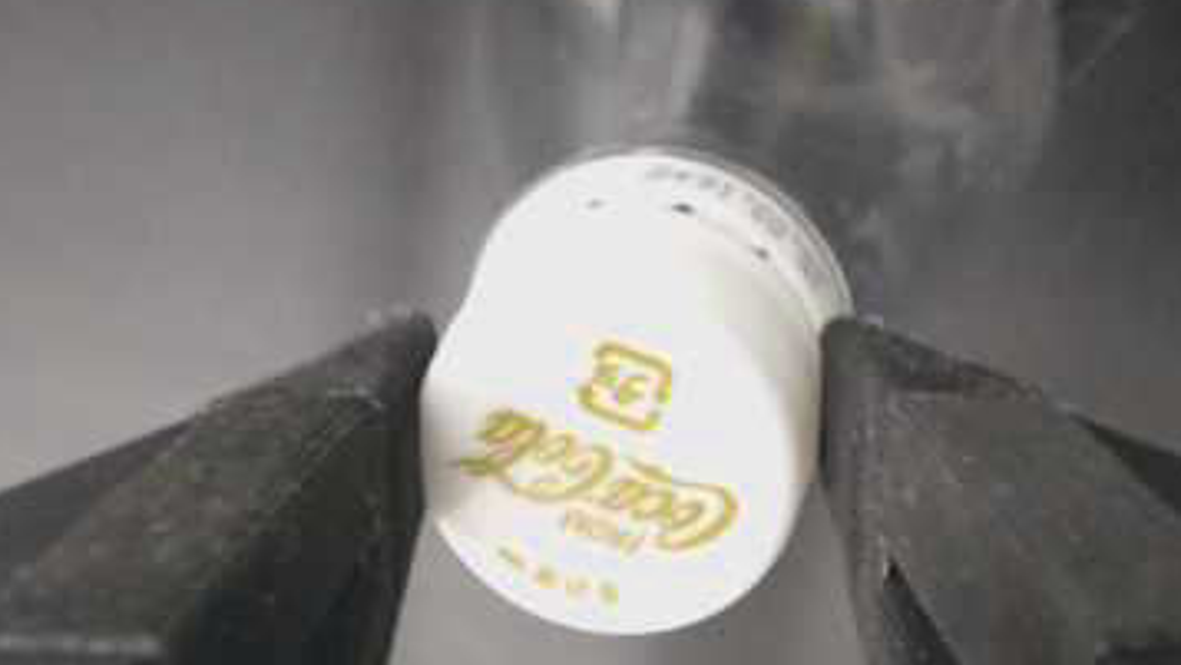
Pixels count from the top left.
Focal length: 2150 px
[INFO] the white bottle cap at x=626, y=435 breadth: 27 mm.
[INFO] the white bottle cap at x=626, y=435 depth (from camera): 151 mm.
